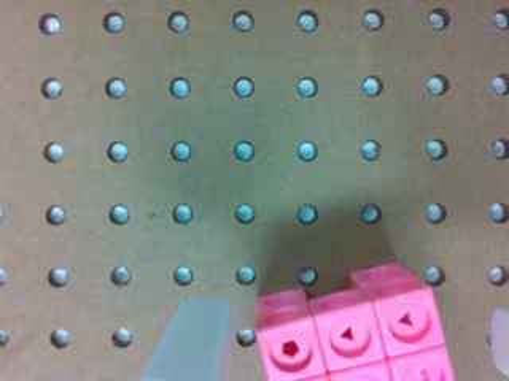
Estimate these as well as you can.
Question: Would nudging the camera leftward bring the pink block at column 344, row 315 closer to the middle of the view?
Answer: No.

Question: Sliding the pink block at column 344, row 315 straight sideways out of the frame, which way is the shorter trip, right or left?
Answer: Right.

